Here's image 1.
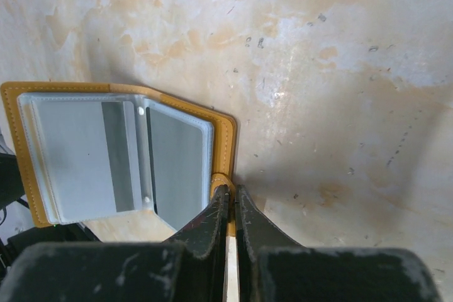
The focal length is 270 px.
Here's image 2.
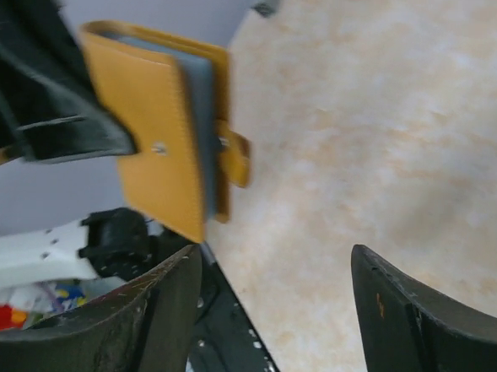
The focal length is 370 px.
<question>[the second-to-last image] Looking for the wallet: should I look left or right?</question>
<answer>left</answer>
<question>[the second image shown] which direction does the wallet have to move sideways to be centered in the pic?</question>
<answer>right</answer>
